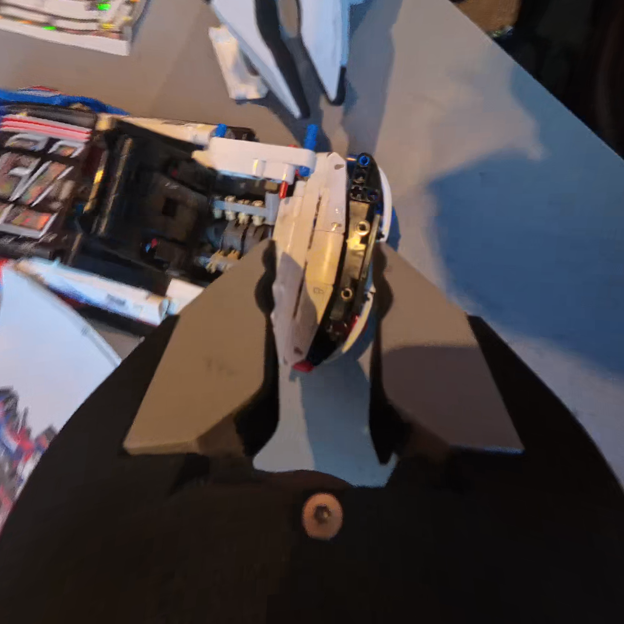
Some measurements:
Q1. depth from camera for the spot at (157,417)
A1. 2.8 inches

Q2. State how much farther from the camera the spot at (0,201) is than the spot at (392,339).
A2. 3.1 inches

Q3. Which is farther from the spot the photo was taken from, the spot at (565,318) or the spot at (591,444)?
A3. the spot at (565,318)

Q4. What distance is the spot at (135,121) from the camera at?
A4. 6.9 inches

